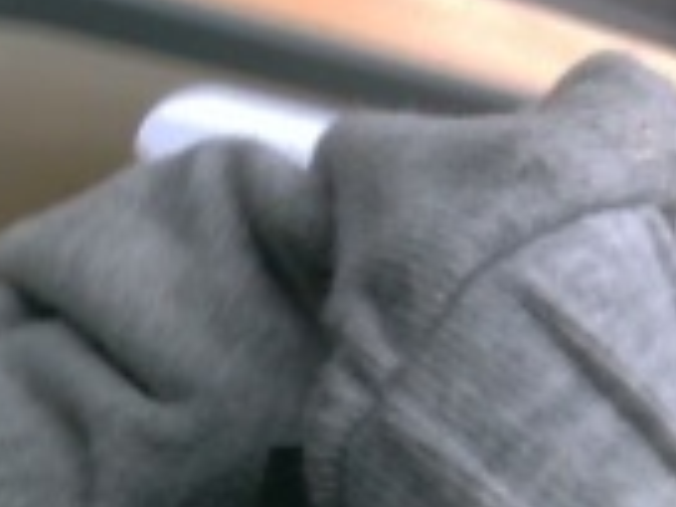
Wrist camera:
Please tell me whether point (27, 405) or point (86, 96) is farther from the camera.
point (86, 96)
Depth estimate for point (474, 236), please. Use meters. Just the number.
0.081
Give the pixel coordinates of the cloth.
(534, 350)
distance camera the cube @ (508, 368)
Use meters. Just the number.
not in the image
